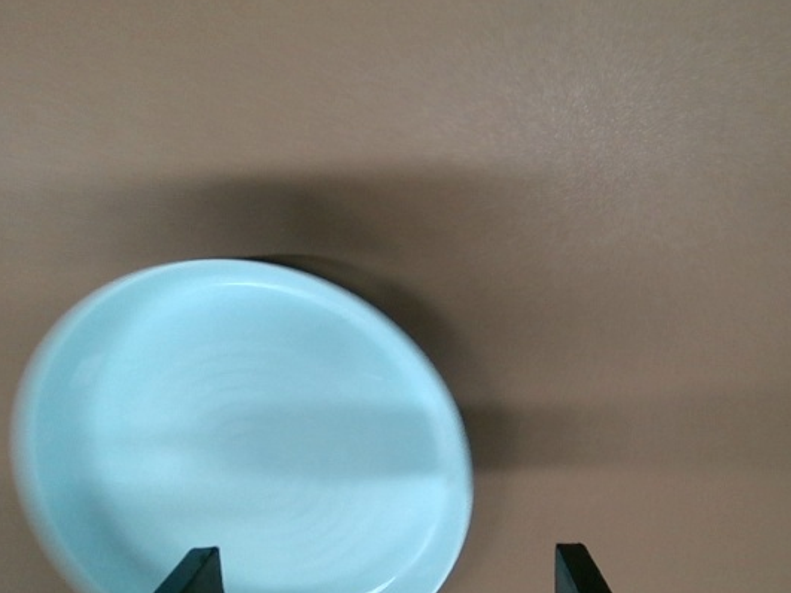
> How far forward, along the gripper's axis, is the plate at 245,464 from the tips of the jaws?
7.7 centimetres
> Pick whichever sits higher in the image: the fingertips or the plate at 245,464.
the plate at 245,464
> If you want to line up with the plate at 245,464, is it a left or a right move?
left
